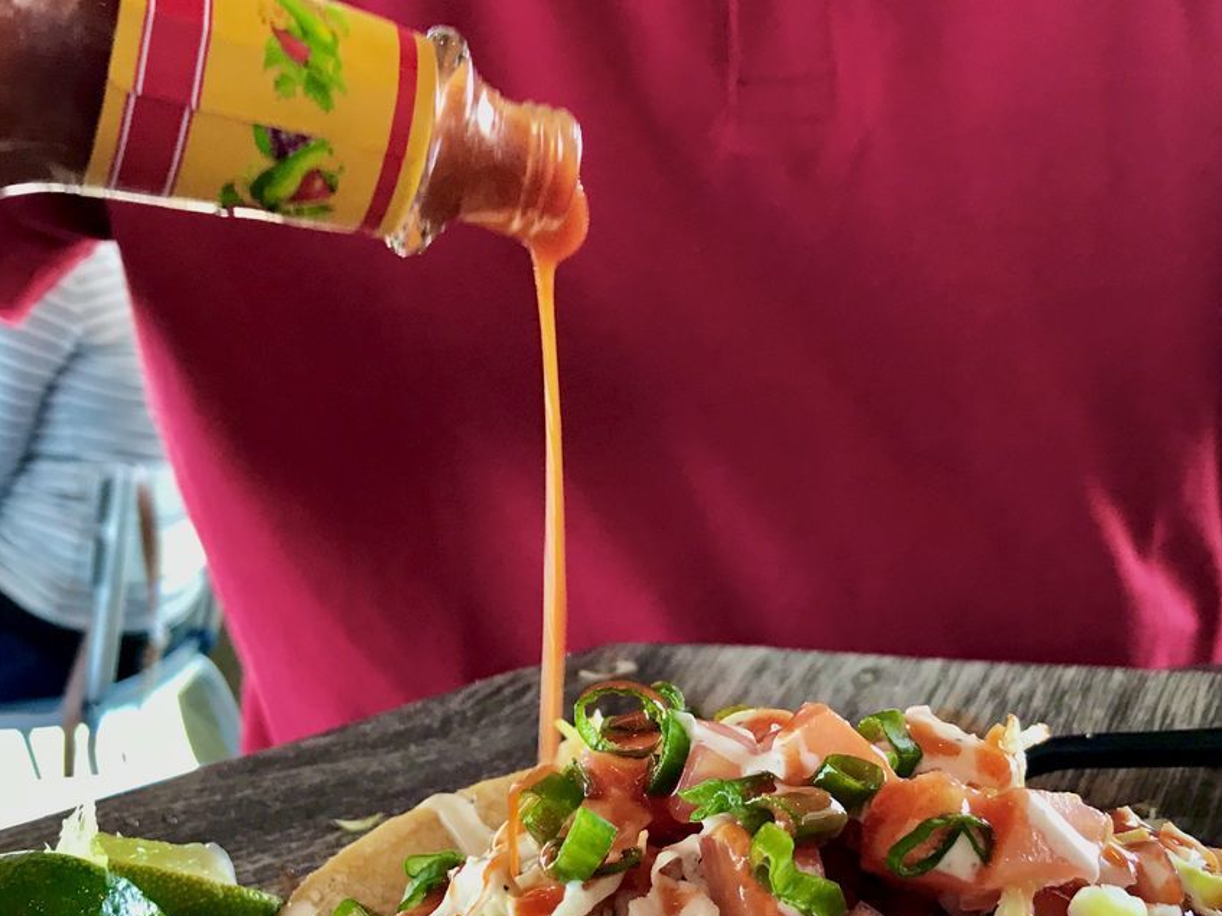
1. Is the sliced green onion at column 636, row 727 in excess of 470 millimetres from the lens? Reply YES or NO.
NO
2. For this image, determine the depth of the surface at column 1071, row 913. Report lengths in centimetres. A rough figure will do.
28 centimetres
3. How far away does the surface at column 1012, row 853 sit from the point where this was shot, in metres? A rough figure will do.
0.28 metres
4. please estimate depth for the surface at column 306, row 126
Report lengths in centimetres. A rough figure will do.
29 centimetres
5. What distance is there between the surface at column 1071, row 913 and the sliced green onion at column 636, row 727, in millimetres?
79 millimetres
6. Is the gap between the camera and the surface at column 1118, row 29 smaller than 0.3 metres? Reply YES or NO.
NO
